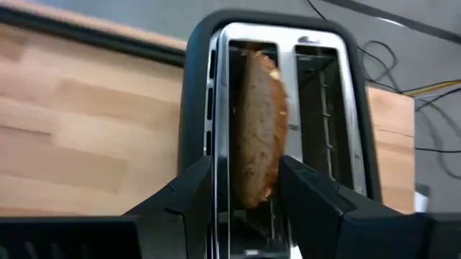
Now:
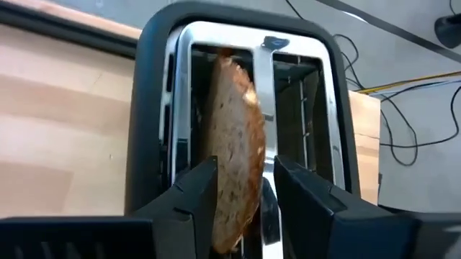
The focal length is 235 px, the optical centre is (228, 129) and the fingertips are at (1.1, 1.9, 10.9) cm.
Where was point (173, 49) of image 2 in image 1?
[215, 45]
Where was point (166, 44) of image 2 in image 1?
[209, 41]
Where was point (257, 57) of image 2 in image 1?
[281, 50]
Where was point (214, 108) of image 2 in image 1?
[247, 90]
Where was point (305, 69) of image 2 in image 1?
[324, 60]
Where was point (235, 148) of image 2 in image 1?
[264, 116]
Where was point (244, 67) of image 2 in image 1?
[272, 58]
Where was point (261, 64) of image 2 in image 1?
[285, 55]
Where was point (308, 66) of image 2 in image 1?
[326, 57]
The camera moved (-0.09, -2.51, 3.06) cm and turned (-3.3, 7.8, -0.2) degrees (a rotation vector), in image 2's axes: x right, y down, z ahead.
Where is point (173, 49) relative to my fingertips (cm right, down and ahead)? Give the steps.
Match in image 1: (215, 45)
Lens distortion: small
With the camera's turn undone = (215, 45) rotated by (3.3, -7.8, 0.2) degrees = (182, 28)
Disparity in y = 28 − 49 = -21 px
Pixels from centre = 28 − 129 = -101 px
Depth = (focal length × move down − pixels from centre × move ahead) / disparity = (235 × (-2.51) − (-101) × 3.06) / (-21) = (-589.85 − (-309.06)) / (-21) = -280.79 / (-21) = 13.4 cm
Right of the camera = (x − centre x) × depth / focal length = (173 − 228) × 13.4 / 235 = -3.1 cm
Down from the camera = (y − centre y) × depth / focal length = (49 − 129) × 13.4 / 235 = -4.6 cm
Offset = (right, down, depth) − fingertips = (-3.1, -4.6, 13.4) − (1.1, 1.9, 10.9) = (-4.2, -6.5, 2.5) cm
Between the fingers? no
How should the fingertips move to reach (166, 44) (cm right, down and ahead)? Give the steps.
Match in image 1: (209, 41)
Lens distortion: small
With the camera's turn undone = (209, 41) rotated by (3.3, -7.8, 0.2) degrees = (176, 23)
Disparity in y = 23 − 44 = -21 px
Pixels from centre = 23 − 129 = -106 px
Depth = (focal length × move down − pixels from centre × move ahead) / disparity = (235 × (-2.51) − (-106) × 3.06) / (-21) = (-589.85 − (-324.36)) / (-21) = -265.49 / (-21) = 12.6 cm
Right of the camera = (x − centre x) × depth / focal length = (166 − 228) × 12.6 / 235 = -3.3 cm
Down from the camera = (y − centre y) × depth / focal length = (44 − 129) × 12.6 / 235 = -4.6 cm
Offset = (right, down, depth) − fingertips = (-3.3, -4.6, 12.6) − (1.1, 1.9, 10.9) = (-4.4, -6.5, 1.7) cm
Between the fingers? no
